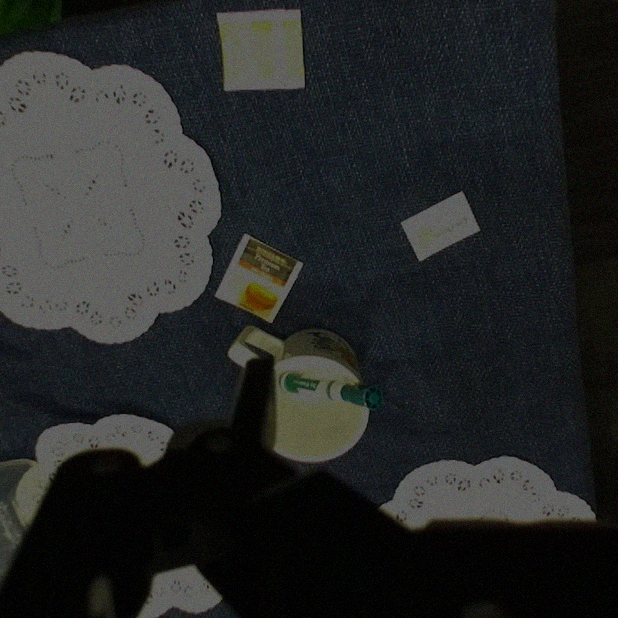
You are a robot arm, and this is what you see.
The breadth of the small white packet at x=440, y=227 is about 3.8 centimeters.
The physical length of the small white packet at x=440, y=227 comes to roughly 5.9 centimeters.
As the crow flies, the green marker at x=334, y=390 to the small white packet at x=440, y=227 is 17.0 centimeters.
